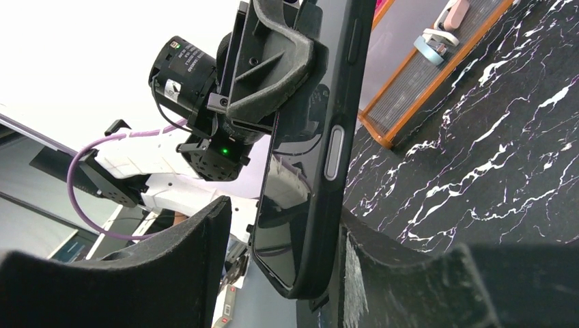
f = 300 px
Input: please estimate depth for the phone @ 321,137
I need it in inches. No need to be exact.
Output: 4 in.
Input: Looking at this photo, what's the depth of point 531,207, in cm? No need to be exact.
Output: 27 cm.
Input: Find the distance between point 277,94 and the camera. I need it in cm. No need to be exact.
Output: 15 cm.
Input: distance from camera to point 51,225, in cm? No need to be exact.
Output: 260 cm.
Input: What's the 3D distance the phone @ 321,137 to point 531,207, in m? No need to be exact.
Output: 0.27 m.
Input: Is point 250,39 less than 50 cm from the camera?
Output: Yes.
